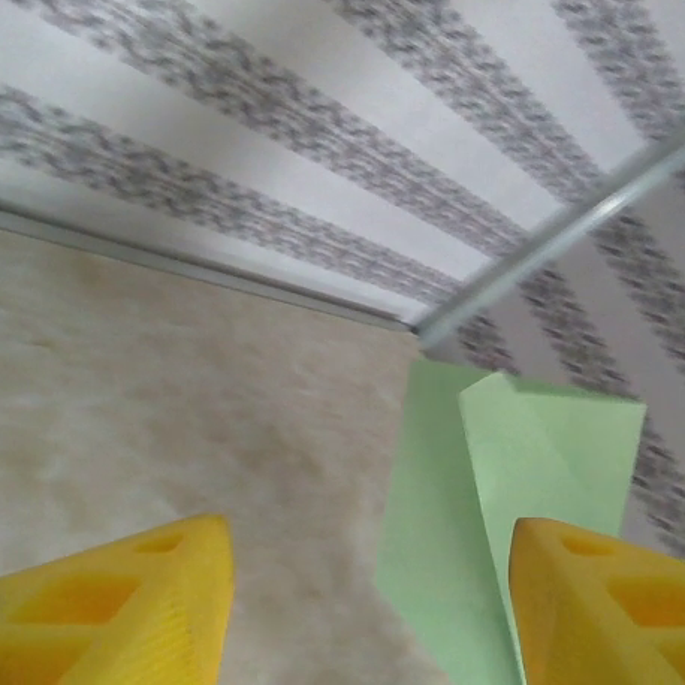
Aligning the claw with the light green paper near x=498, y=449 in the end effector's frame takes 47 millimeters right and 63 millimeters down.
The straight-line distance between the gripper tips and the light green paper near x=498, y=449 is 133 millimeters.
